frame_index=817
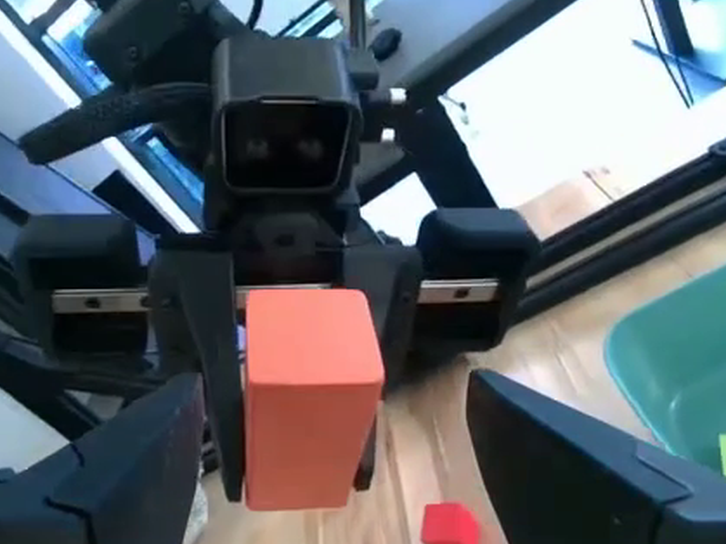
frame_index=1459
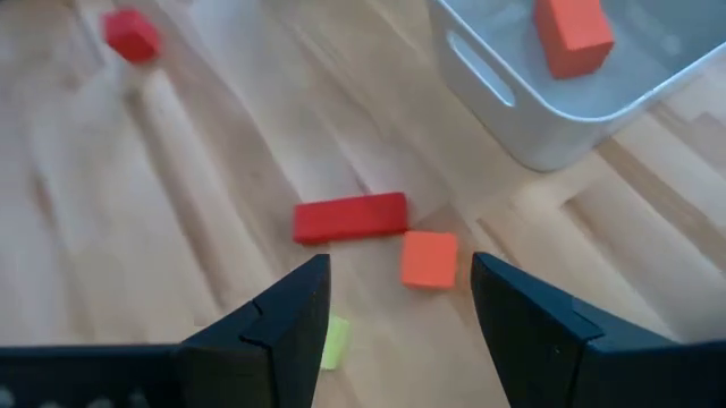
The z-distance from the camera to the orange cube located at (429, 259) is 0.21 m.
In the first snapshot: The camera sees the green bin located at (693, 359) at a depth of 0.38 m.
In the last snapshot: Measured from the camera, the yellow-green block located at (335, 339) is 0.22 m away.
